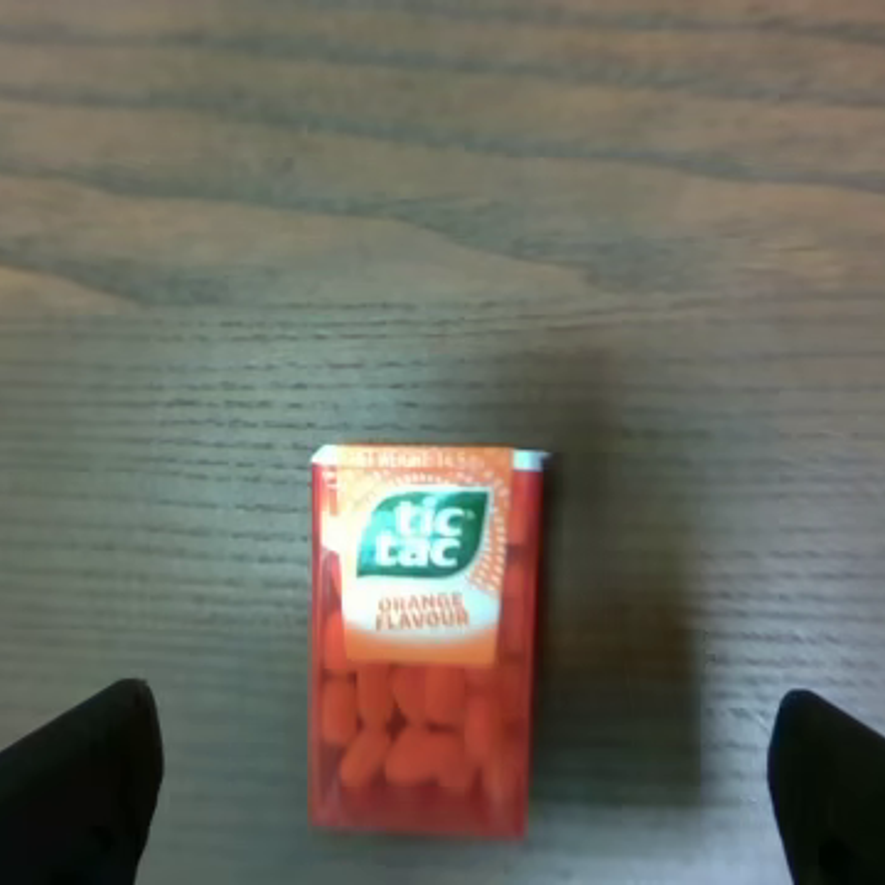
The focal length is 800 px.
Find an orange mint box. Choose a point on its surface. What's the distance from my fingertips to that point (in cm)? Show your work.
Where the fingertips would meet: pixel (449, 739), depth ~ 9.6 cm
Orange mint box: pixel (424, 507), depth ~ 12.9 cm
Ahead = object depth - fingertip depth = 12.9 - 9.6 = 3.3 cm
Right of the fingertips ~ -0.4 cm
Down from the fingertips ~ -2.6 cm
Distance = sqrt(ahead**2 + right**2 + down**2) = sqrt(3.3**2 + (-0.4)**2 + (-2.6)**2) = 4.2 cm
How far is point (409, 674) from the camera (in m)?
0.129
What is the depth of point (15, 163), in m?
0.148
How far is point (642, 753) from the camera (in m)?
0.137
